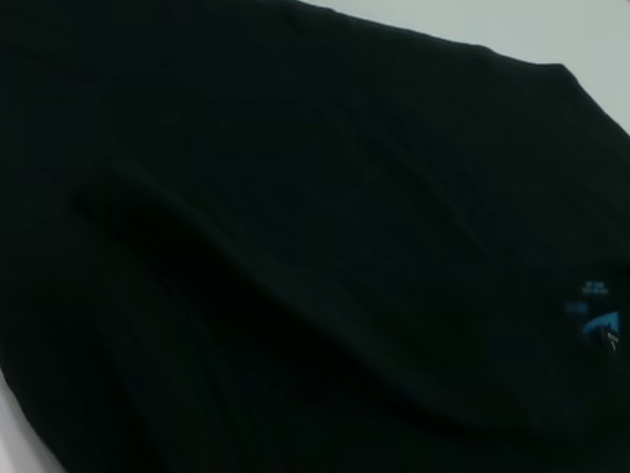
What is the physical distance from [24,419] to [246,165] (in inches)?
6.59

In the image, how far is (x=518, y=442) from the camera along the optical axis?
1.017 feet

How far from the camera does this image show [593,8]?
36.74 inches

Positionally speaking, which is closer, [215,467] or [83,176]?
[215,467]

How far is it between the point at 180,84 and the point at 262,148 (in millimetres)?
46

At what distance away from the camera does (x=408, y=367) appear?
31.2 centimetres

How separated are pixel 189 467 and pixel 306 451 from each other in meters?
0.041

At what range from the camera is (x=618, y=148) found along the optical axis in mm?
601

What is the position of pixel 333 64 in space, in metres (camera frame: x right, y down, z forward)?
(0.010, -0.094, 0.494)

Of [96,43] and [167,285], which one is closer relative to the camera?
[167,285]

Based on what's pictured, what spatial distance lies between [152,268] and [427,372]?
10.4cm

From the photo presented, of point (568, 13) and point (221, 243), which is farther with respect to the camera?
point (568, 13)

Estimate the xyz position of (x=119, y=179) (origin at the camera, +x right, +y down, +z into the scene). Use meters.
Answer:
(-0.067, -0.020, 0.309)

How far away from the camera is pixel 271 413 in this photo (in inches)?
10.10

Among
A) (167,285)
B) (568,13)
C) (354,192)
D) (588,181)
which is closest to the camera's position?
(167,285)

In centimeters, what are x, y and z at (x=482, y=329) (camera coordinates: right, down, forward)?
(6.7, 3.7, 35.9)

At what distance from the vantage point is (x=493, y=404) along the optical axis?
0.318 m

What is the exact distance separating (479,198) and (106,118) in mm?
197

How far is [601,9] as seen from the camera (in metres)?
0.949

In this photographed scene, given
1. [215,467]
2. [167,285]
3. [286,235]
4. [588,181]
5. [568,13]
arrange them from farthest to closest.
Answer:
[568,13], [588,181], [286,235], [167,285], [215,467]

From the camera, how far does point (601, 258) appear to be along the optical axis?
45.9cm

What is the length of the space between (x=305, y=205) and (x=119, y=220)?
95 mm

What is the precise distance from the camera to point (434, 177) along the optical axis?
0.445m
